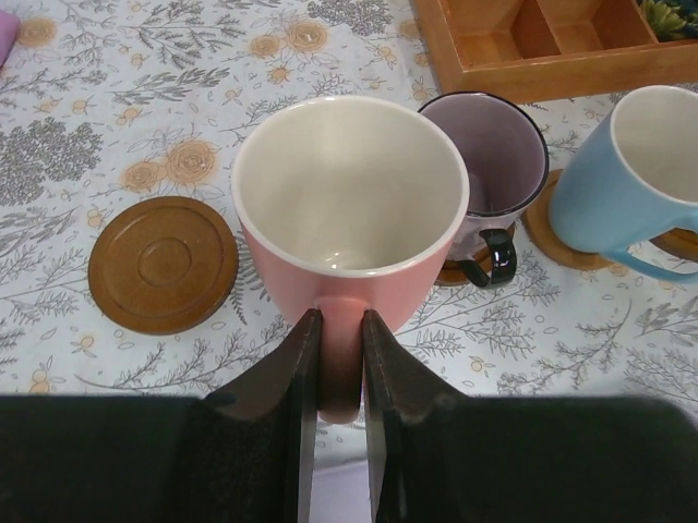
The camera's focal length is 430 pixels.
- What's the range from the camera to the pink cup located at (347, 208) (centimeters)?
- 20.3 cm
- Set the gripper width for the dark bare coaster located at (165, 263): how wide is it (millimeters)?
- 109 mm
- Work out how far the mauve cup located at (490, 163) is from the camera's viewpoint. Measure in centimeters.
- 31.0 cm
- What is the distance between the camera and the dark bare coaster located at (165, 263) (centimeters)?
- 31.8 cm
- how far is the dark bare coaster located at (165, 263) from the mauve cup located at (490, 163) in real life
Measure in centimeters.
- 25.3 cm
